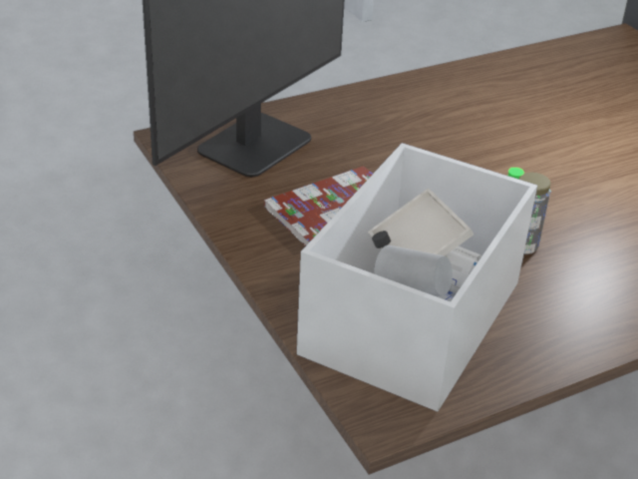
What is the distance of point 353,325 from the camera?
1.682 m

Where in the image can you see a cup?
[415,269]

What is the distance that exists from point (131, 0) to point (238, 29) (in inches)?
108.25

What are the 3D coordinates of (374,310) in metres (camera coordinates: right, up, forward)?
(0.087, -0.111, 1.642)

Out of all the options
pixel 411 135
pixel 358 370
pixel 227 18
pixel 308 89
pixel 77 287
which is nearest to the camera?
pixel 358 370

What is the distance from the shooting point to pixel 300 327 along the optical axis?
1.745m

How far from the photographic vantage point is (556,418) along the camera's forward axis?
2.748 m

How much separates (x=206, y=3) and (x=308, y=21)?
0.358m

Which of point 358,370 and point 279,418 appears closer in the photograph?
point 358,370

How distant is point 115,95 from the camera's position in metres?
3.996

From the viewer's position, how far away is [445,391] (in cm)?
169.3

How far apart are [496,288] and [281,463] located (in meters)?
0.995

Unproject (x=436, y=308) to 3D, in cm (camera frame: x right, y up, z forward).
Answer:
(17.6, -10.4, 157.7)

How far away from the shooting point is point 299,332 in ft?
5.750

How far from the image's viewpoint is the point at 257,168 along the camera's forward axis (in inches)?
87.35

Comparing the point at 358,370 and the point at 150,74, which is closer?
the point at 358,370

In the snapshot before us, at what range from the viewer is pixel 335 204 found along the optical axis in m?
2.113

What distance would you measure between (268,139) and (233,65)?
0.240 meters
